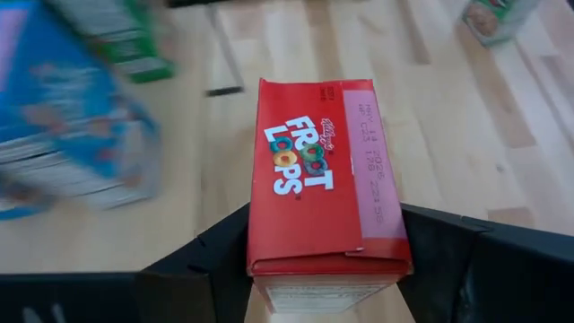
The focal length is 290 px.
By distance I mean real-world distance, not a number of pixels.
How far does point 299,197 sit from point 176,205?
0.556 ft

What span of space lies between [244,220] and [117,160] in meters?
0.15

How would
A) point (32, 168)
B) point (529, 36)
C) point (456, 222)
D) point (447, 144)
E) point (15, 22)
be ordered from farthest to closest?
point (529, 36) > point (447, 144) > point (32, 168) > point (15, 22) > point (456, 222)

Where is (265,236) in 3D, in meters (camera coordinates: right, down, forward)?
(-0.006, 0.019, 0.075)

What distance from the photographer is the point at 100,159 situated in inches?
6.87

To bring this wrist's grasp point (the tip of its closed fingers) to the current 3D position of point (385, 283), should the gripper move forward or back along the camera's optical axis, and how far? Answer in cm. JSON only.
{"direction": "back", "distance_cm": 2.5}

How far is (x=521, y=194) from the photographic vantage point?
341 mm

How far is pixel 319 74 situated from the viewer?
0.45 metres

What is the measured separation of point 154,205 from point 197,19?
203 mm

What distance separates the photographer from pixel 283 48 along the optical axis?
479mm

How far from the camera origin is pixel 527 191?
34.2 centimetres

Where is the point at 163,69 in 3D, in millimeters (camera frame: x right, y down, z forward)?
(-115, -87, 264)

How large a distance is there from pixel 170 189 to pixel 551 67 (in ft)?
1.72

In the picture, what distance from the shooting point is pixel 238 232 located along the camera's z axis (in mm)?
78

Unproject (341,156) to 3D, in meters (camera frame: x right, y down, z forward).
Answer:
(0.015, -0.002, 0.086)

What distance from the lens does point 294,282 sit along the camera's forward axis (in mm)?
80

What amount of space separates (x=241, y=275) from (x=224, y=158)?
1.098 ft

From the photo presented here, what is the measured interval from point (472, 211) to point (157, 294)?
0.38m

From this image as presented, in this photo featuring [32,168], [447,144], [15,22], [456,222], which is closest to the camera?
[456,222]

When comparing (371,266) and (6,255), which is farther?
(6,255)

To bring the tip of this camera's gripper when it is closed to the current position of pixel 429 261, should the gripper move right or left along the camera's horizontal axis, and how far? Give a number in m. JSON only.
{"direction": "right", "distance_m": 0.025}

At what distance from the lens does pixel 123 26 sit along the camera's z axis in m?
0.22

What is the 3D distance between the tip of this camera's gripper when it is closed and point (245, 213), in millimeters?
30

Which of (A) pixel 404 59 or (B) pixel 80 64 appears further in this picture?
(A) pixel 404 59

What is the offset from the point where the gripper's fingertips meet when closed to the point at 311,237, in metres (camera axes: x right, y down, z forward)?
(-0.005, 0.000, -0.035)

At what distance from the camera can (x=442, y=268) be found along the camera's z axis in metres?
0.07

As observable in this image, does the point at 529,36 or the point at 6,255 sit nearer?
the point at 6,255
